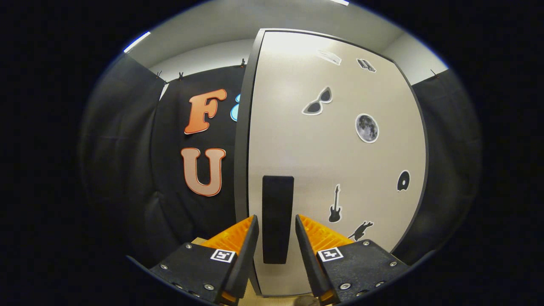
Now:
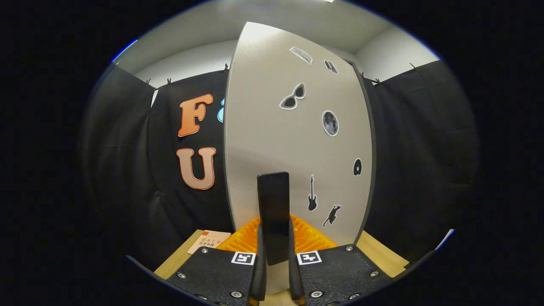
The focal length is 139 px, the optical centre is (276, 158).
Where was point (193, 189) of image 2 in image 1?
[196, 194]
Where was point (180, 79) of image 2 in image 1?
[193, 73]
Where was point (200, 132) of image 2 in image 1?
[210, 130]
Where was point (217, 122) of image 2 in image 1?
[230, 120]
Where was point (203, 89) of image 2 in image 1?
[217, 84]
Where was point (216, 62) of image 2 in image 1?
[233, 57]
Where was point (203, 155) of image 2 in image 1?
[210, 157]
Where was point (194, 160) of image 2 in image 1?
[200, 162]
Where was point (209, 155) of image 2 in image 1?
[217, 157]
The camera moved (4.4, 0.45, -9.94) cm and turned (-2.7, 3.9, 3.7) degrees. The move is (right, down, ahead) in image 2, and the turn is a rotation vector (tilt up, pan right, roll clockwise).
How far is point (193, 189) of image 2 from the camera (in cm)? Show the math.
Same point in image 1: (196, 194)
Lens distortion: too large to triangulate
Depth by eye ~ 74.7 cm
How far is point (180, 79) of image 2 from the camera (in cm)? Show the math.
Same point in image 1: (193, 73)
Lens distortion: too large to triangulate
Depth by eye ~ 76.9 cm
